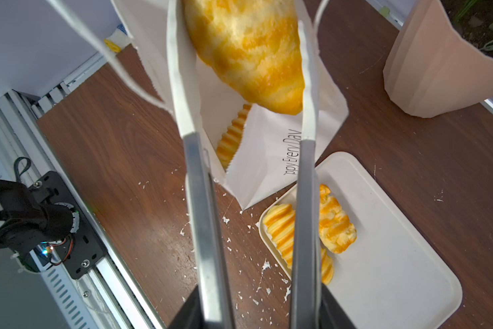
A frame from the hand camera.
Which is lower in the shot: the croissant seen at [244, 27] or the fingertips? the fingertips
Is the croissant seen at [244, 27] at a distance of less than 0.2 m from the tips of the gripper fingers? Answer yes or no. yes
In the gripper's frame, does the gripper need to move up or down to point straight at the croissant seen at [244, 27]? up
